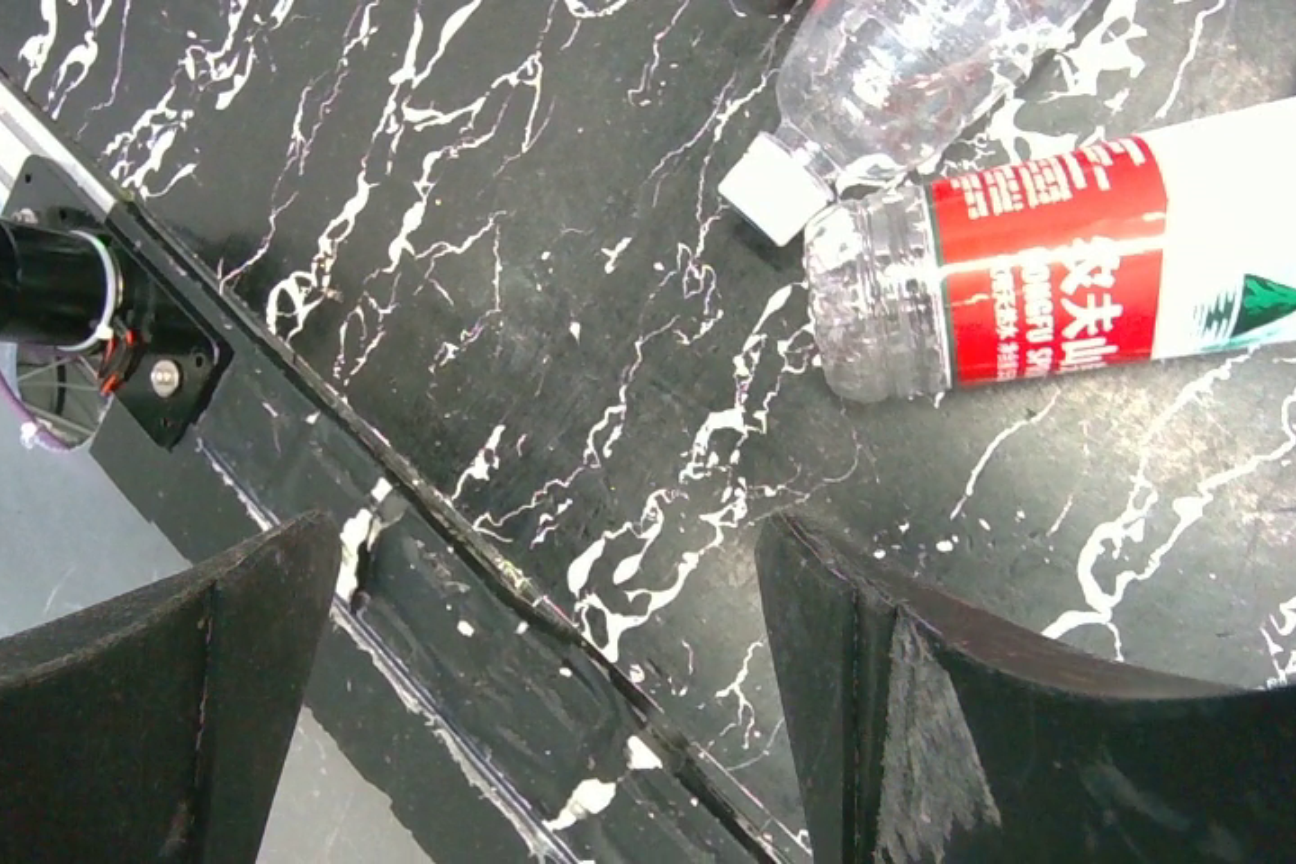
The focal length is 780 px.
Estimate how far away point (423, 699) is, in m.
0.35
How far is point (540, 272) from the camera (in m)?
0.33
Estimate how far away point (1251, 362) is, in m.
0.23
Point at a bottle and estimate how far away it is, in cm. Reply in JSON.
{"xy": [1151, 247], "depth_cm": 19.1}
